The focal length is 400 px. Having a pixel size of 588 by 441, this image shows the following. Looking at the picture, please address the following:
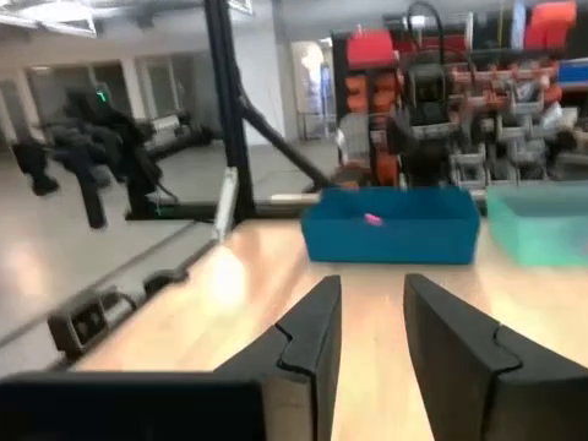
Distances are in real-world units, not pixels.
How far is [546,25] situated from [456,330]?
203.1cm

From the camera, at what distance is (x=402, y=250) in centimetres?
54.0

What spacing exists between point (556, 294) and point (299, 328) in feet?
1.55

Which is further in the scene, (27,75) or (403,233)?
(27,75)

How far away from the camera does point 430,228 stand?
1.693ft

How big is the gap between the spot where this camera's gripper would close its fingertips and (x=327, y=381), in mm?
40

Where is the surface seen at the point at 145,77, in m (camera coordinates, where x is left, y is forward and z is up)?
(1.494, 4.170, 1.447)

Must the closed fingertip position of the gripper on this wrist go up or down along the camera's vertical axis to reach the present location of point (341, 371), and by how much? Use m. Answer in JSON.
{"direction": "down", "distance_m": 0.119}

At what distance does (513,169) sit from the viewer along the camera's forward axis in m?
2.14

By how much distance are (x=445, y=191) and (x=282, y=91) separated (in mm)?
3742

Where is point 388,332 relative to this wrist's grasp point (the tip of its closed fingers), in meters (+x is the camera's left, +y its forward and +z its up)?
(-0.078, 0.296, -0.098)

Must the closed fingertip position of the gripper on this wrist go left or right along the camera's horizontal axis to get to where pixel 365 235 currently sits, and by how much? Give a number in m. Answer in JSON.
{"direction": "right", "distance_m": 0.080}

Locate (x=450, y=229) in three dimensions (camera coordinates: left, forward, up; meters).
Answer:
(-0.208, 0.509, -0.012)

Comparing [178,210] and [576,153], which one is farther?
[576,153]

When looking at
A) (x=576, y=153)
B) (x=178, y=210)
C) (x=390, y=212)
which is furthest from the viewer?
(x=576, y=153)

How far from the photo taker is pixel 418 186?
2.376ft

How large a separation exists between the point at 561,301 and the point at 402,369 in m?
0.21

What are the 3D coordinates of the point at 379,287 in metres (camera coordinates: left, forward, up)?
(-0.109, 0.495, -0.085)

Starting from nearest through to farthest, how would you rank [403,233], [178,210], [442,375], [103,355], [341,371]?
[442,375], [341,371], [103,355], [403,233], [178,210]

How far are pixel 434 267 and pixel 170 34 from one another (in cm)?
421.8

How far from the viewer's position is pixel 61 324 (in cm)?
41.5

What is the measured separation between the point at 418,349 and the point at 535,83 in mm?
2048

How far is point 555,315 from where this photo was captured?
0.39 m

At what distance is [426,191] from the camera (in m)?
0.68

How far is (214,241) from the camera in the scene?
72.1 centimetres

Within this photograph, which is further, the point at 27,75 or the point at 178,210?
the point at 27,75

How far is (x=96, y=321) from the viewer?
1.465ft
